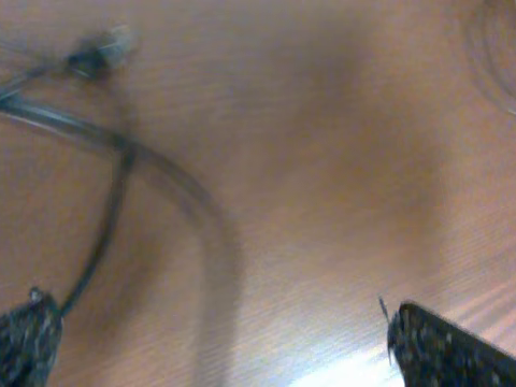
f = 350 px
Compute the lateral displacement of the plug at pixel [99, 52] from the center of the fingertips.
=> Left by 7.1 cm
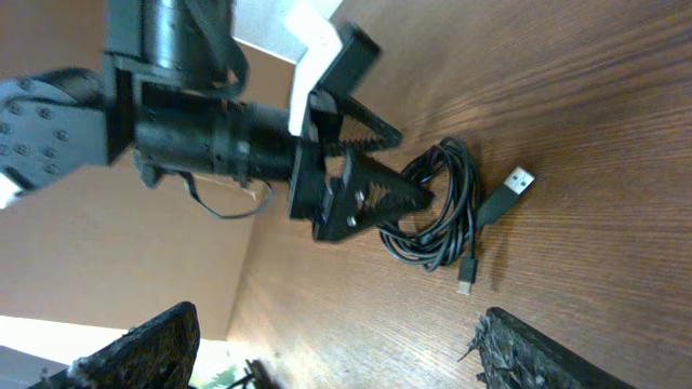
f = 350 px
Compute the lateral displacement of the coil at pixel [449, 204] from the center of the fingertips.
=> Right by 7.7 cm
